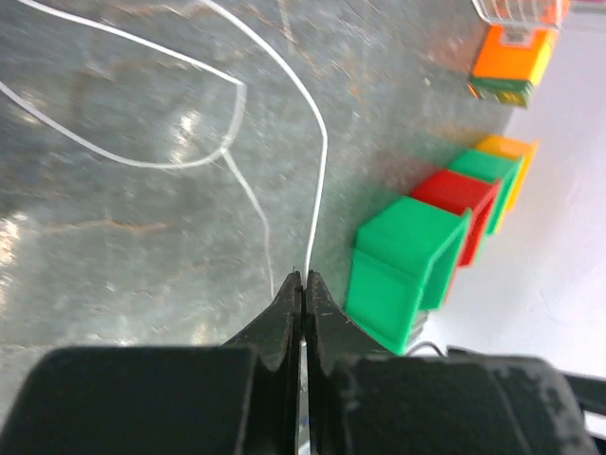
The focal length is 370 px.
Along the viewing direction, how far away is pixel (314, 290) in centimetres? Digits only.
11.7
What depth would a depth sensor at the camera report for pixel (243, 92) in centimetres? Digits only.
19.2
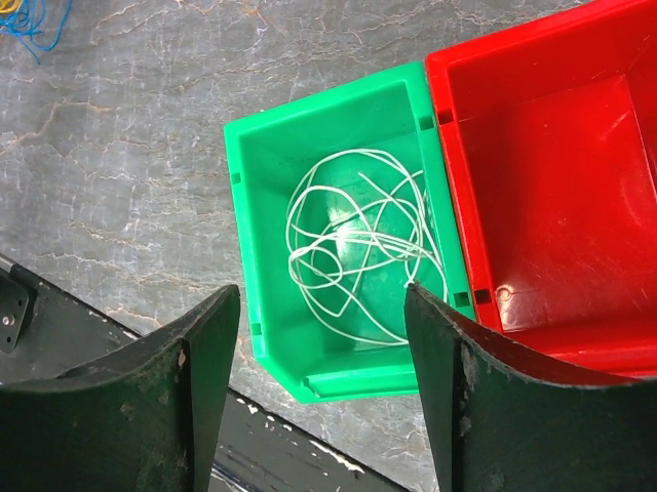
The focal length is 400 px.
Along the viewing direction, how far away is pixel (129, 292) in centimetres? Digits only.
36.2
What depth would a depth sensor at the camera report for pixel (409, 271) in centimetres? Digits only.
27.2
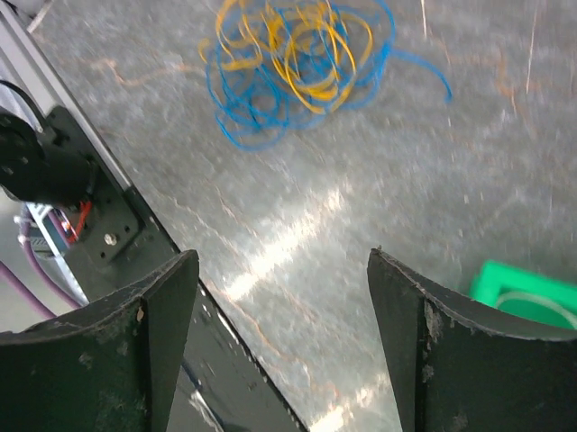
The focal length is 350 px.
Along the viewing direction, how far away is pixel (464, 362) in centimetres? Digits only.
7.2
What depth would a depth sensor at the camera report for pixel (253, 27) in centimetres? Digits only.
34.3
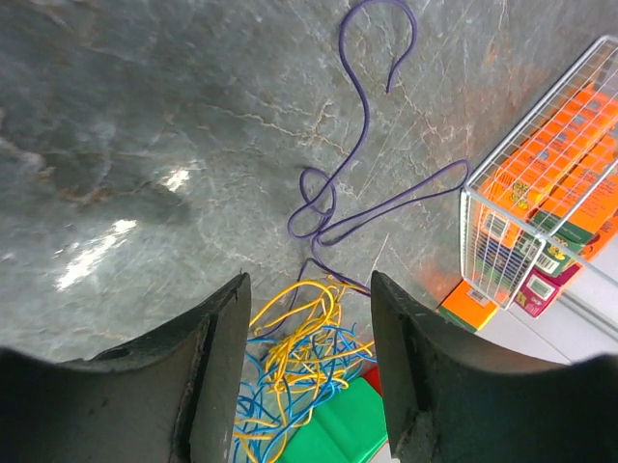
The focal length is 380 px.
Along the viewing direction, how far away is pixel (522, 341) in centimetres? Digits only.
94.2
What depth would a depth sensor at the camera report for pixel (197, 188) in centimetres? Digits only.
13.9
